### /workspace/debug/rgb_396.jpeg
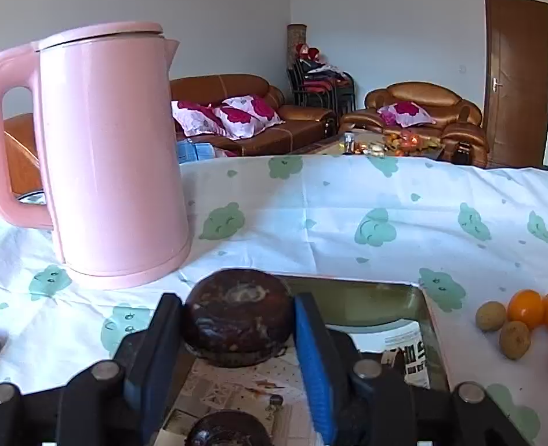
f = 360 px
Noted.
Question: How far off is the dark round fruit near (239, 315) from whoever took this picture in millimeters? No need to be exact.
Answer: 109 mm

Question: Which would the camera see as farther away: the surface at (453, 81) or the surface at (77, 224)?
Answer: The surface at (453, 81)

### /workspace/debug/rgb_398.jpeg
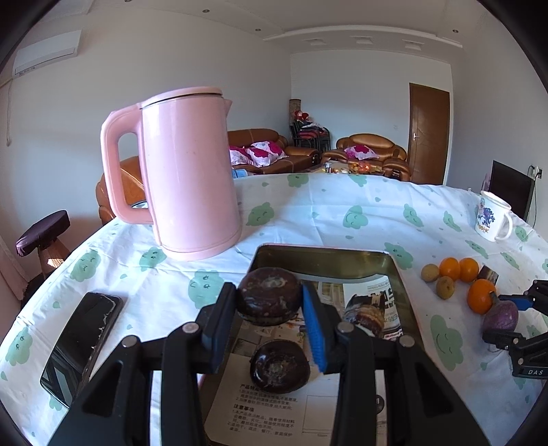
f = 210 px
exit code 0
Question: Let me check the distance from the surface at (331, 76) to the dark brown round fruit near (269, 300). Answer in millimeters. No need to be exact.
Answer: 4783 mm

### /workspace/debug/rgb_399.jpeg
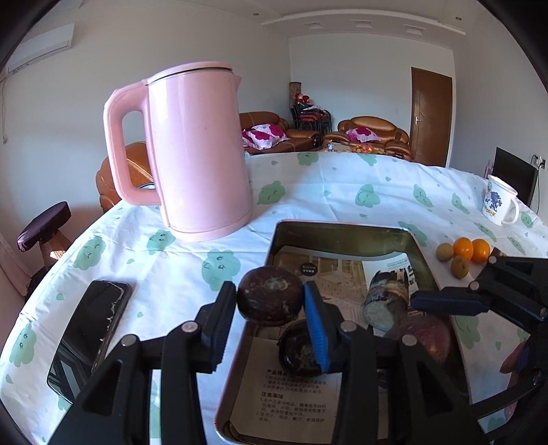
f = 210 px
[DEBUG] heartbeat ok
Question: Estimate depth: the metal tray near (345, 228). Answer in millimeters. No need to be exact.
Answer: 206 mm

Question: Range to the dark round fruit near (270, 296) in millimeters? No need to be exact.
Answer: 106 mm

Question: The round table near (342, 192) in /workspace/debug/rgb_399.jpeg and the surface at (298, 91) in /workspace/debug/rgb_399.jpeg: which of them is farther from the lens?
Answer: The surface at (298, 91) in /workspace/debug/rgb_399.jpeg

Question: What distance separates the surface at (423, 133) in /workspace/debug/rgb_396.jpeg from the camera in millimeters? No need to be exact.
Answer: 3030 mm

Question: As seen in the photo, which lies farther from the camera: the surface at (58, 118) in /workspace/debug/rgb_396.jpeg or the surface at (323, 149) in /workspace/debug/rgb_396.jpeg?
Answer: The surface at (323, 149) in /workspace/debug/rgb_396.jpeg

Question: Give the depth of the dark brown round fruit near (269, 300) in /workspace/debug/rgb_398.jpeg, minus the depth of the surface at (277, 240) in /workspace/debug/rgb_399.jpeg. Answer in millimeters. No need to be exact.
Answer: -112 mm

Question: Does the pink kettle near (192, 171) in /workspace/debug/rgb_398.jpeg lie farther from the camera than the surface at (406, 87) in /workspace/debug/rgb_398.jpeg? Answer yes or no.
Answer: No

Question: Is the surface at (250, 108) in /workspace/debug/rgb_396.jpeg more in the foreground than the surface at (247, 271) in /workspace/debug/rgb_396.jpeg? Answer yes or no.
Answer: No

